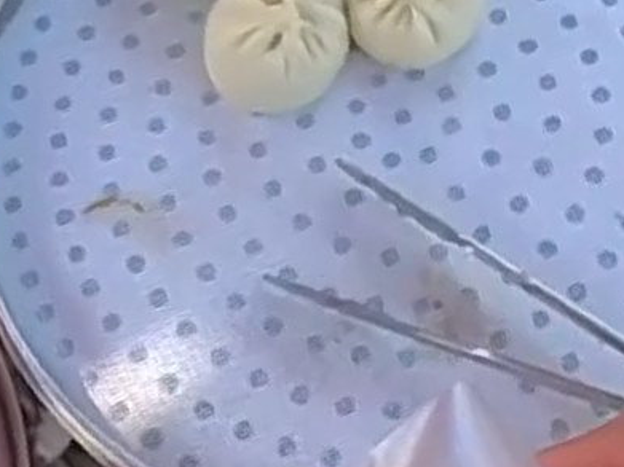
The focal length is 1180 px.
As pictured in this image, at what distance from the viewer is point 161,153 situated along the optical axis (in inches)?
26.23

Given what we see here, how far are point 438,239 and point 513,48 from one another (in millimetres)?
123

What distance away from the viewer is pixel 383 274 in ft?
2.06

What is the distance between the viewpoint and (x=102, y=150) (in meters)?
0.67

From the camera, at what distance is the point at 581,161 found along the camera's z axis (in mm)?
637

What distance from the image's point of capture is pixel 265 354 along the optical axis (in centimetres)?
61.7

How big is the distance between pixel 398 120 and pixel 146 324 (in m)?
0.18

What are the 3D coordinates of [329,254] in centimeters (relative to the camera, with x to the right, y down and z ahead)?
(1.0, 1.1, 63.5)

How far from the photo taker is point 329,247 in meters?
0.64

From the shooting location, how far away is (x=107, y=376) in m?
0.62

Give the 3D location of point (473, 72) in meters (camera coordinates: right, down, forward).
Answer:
(0.092, -0.091, 0.662)

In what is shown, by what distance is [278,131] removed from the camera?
66.2cm

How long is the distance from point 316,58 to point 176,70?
0.09 m

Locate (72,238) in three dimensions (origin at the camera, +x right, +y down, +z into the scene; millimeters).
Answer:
(-128, 2, 654)

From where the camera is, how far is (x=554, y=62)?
2.154 ft
